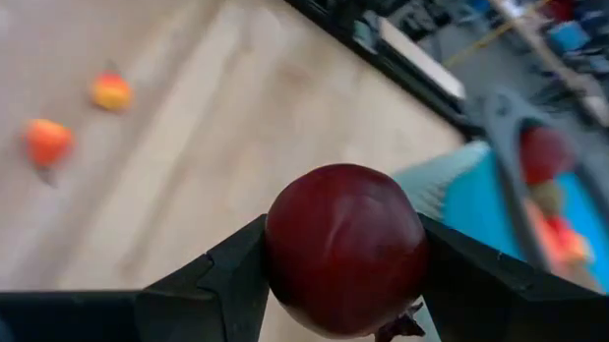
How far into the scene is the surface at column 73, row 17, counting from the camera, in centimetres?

Estimated at 31.5 centimetres.

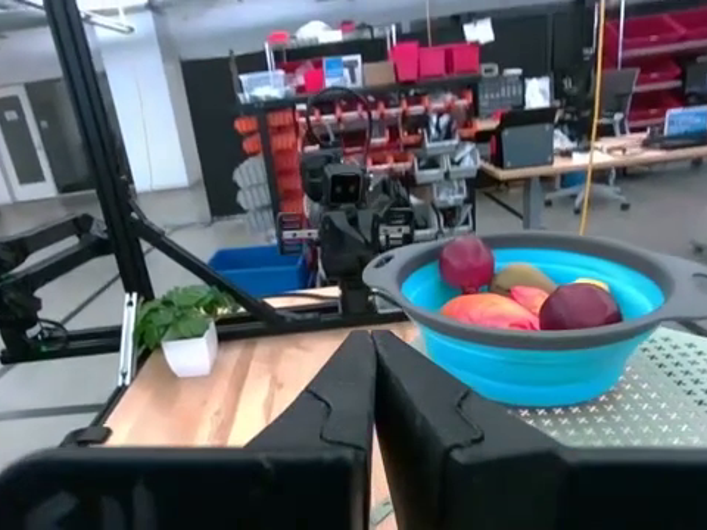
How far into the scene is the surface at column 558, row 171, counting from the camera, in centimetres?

Estimated at 229.6 centimetres.

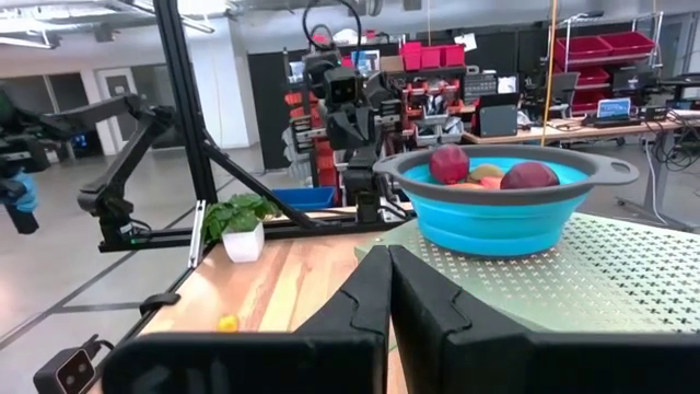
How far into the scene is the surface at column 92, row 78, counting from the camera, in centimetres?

Estimated at 492.1 centimetres.

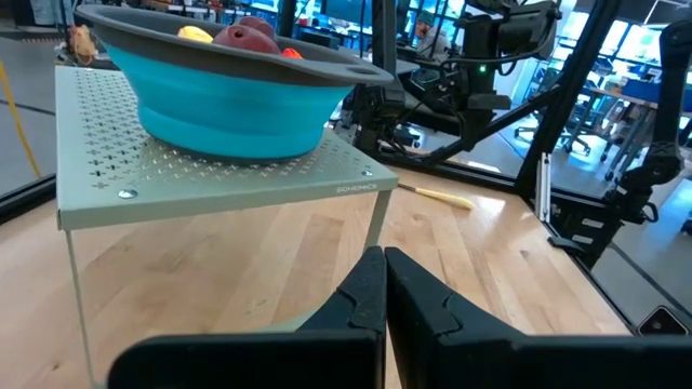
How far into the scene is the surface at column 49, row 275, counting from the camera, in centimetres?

Estimated at 31.9 centimetres.

